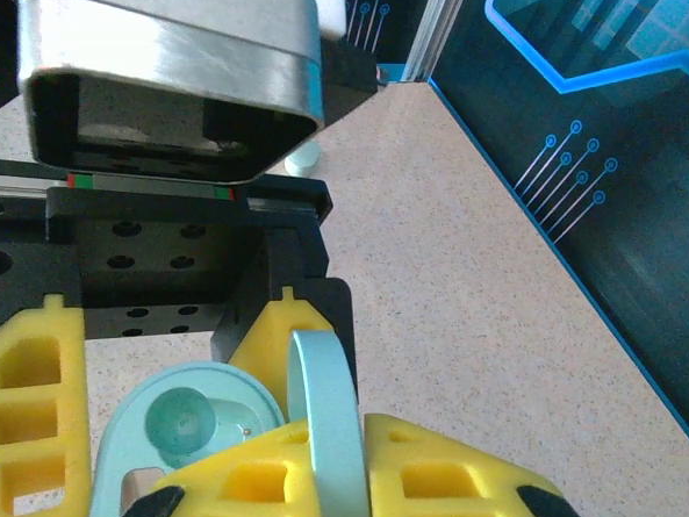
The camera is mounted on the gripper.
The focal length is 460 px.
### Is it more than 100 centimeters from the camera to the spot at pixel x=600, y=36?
no

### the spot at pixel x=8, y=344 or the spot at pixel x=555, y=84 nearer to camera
the spot at pixel x=8, y=344

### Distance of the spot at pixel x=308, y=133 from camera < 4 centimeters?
no

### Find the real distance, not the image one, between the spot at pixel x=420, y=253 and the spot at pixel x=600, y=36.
roughly 34.8 centimeters

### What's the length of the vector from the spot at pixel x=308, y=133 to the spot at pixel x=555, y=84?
roughly 66.9 centimeters

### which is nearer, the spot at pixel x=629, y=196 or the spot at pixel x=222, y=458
the spot at pixel x=222, y=458

